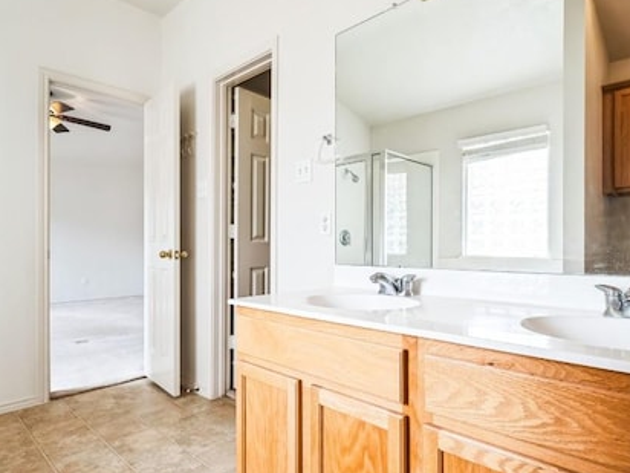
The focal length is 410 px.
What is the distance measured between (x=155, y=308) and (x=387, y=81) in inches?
89.6

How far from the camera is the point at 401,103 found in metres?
1.71

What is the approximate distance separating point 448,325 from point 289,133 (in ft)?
4.97

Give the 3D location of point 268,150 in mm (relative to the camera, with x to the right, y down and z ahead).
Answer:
(-306, -599, 2965)

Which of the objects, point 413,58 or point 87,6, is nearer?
point 413,58

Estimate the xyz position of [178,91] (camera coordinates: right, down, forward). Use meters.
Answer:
(-0.89, -0.96, 2.90)

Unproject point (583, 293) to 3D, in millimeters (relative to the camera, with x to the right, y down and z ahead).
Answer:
(796, 167, 1111)

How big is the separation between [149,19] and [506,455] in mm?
3673

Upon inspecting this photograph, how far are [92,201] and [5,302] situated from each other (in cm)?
550

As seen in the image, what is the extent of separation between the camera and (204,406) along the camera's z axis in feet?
8.59

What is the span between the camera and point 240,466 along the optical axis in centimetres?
145

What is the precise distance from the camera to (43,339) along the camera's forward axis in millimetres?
2796

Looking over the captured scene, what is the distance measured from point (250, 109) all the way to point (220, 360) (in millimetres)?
1672

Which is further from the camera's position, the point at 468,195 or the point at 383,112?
the point at 383,112

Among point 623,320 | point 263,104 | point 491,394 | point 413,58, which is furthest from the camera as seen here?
point 263,104

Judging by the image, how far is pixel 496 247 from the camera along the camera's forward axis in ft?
4.45

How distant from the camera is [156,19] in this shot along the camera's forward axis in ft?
11.1

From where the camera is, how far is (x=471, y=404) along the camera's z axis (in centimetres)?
80

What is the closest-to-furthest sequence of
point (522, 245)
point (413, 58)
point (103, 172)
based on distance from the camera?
1. point (522, 245)
2. point (413, 58)
3. point (103, 172)

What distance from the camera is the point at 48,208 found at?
9.41 ft

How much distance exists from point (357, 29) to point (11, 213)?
7.70 ft

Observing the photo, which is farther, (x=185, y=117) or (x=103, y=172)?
(x=103, y=172)

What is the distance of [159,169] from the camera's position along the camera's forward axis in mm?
3034
